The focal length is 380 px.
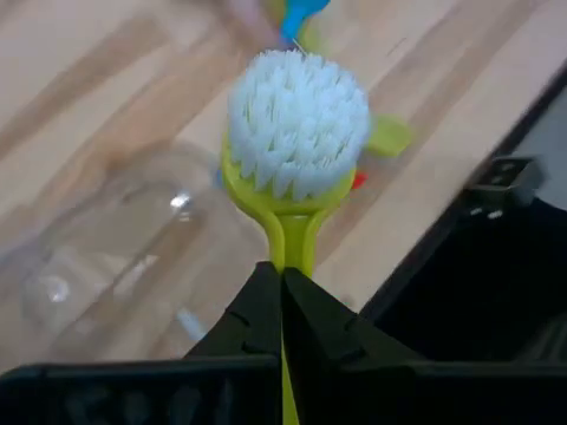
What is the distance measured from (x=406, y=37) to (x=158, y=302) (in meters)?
0.332

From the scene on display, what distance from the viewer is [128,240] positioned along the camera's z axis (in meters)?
0.293

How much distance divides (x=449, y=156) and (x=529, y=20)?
0.175 meters

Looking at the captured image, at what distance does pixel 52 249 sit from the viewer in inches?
10.78

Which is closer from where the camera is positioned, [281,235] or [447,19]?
[281,235]

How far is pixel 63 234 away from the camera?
0.905ft

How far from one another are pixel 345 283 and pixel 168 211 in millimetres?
179

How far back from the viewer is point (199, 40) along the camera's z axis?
304mm

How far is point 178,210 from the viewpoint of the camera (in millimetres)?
307

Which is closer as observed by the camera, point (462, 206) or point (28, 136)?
point (28, 136)

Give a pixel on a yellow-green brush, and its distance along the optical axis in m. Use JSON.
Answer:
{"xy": [295, 118], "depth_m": 0.103}

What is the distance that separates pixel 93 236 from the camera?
0.931 ft

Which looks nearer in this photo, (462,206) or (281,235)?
(281,235)

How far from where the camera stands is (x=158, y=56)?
293 mm

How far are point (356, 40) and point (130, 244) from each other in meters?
0.268

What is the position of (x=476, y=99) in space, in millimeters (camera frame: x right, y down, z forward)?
(197, -115, 410)

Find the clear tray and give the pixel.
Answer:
(70,294)

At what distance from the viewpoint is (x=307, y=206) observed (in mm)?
111

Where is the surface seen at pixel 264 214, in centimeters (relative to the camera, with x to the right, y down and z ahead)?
(-0.6, 0.1, 11.0)
